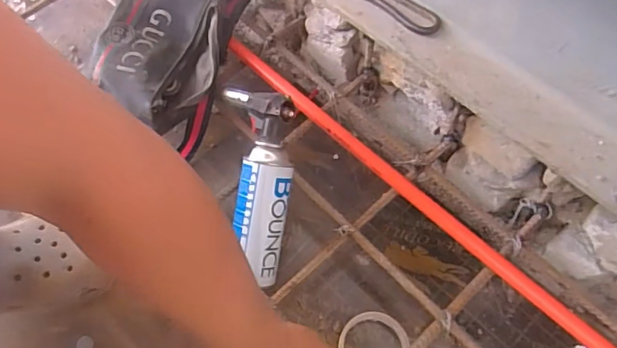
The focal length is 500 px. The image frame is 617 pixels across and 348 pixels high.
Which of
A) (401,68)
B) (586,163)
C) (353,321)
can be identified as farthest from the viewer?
(401,68)

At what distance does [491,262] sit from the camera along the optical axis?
629mm

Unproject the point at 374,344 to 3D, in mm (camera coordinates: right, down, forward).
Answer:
(85, 221, 651)

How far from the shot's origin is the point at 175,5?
0.73 meters

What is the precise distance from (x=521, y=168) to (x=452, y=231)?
12.4 cm

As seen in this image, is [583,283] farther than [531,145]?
Yes

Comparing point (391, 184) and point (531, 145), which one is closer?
point (531, 145)

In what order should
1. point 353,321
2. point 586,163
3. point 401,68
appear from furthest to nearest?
point 401,68
point 353,321
point 586,163

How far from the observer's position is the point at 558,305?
0.61 m

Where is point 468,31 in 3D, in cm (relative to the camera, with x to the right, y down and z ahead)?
(18.8, -16.9, 59.9)

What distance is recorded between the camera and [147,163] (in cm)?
29.1

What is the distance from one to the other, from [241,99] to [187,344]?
343mm

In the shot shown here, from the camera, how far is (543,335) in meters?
0.66

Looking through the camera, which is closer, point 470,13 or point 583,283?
point 470,13

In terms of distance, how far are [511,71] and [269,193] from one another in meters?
0.32

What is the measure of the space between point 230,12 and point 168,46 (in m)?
0.11

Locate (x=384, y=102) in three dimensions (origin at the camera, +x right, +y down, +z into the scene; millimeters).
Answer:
(122, -117, 821)

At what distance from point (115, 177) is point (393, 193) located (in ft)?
1.50

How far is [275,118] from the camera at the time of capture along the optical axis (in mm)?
625

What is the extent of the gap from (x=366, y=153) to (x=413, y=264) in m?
0.17

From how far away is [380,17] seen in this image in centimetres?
63.5

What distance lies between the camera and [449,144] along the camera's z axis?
0.72 meters

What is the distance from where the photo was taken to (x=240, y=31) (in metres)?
0.91
